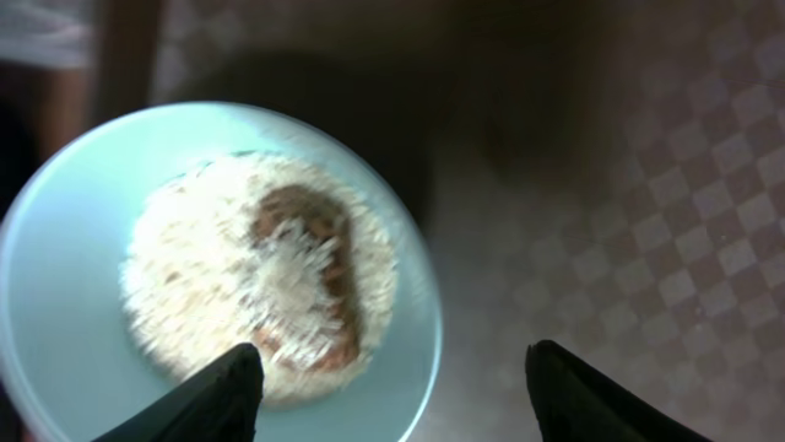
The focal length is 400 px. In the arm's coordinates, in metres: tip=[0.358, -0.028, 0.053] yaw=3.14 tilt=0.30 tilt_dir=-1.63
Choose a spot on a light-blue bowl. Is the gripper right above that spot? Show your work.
Light-blue bowl: at (80, 378)
Going straight down, the gripper lands at: (390, 307)
Gap right in the image ≈ -0.097 m
Gap up in the image ≈ -0.020 m
Image right, in the arm's axes = (cos(yaw), sin(yaw)) = (cos(3.14), sin(3.14)) = (-1.000, 0.002)
Image up, in the arm's axes = (-sin(yaw), cos(yaw)) = (-0.002, -1.000)
Move = gap right * image right + gap up * image up = -0.097 * (-1.000, 0.002) + (-0.020) * (-0.002, -1.000) = (0.097, 0.020) m
Goal = tip + move = (0.358, -0.028) + (0.097, 0.020) = (0.455, -0.008) m
Length of the move = sqrt(0.097^2 + 0.020^2) = 0.099 m
Lined up (within 0.02 m)? 0.099 >= 0.02, so no
